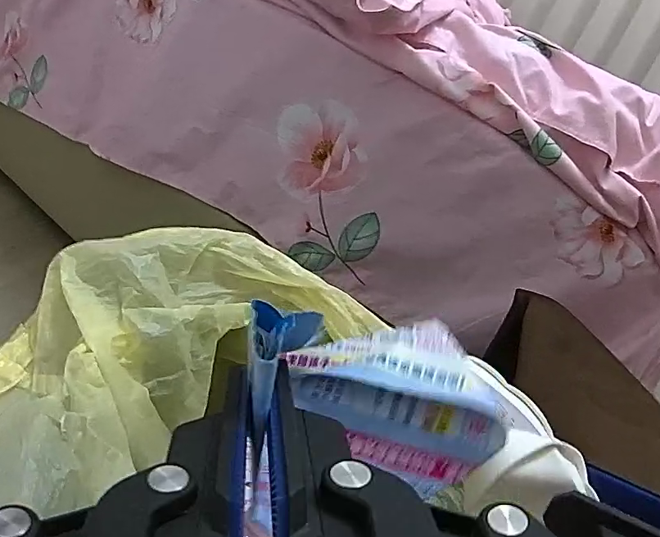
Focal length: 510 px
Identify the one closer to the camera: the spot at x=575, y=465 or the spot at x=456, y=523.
The spot at x=456, y=523.
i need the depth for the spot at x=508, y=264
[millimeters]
~510 millimeters.
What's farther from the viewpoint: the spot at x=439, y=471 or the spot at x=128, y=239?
The spot at x=128, y=239.
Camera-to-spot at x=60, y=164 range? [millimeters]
~732 millimeters.
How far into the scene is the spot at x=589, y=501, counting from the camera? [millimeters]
~129 millimeters.
